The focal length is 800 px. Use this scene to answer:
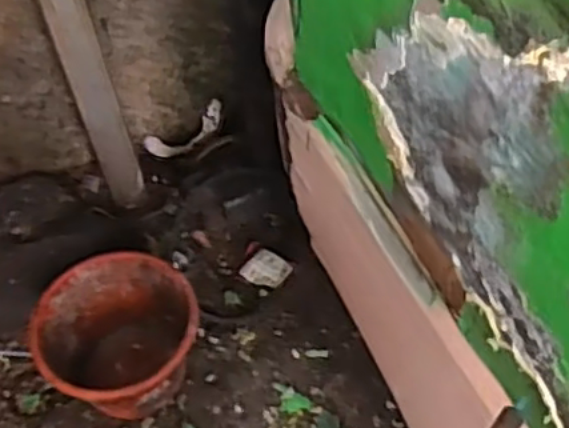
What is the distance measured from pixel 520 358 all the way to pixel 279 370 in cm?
93.9

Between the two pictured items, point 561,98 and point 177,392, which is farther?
point 177,392

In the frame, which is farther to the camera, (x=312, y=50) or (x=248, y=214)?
(x=248, y=214)

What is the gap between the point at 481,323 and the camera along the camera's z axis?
1.960 ft

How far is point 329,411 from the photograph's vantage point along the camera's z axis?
1.44 meters

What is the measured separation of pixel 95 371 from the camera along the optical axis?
1.48 metres

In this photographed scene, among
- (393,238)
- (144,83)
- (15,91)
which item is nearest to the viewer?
(393,238)

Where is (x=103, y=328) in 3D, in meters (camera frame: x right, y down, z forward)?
(-0.329, 0.208, 1.456)

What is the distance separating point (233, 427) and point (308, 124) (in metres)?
0.78

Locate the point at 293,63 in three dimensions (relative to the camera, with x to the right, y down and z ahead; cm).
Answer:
(0.9, -14.8, 78.6)

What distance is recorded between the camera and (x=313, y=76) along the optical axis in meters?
0.73

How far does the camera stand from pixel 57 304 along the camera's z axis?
1.40 m

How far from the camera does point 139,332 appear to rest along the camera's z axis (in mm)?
1478

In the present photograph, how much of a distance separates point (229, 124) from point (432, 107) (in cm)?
119.1

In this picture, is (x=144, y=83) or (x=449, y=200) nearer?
(x=449, y=200)

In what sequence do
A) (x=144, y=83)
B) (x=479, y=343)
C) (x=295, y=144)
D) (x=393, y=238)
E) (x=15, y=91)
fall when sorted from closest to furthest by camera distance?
(x=479, y=343), (x=393, y=238), (x=295, y=144), (x=15, y=91), (x=144, y=83)

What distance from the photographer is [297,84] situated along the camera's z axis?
0.79m

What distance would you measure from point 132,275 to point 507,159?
1033mm

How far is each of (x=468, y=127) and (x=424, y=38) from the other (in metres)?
0.06

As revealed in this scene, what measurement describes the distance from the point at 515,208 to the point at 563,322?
0.242 feet

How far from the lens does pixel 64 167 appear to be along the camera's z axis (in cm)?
165.4

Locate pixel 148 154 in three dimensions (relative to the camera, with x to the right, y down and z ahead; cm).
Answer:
(-28.8, -12.7, 169.5)

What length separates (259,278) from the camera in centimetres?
155.9
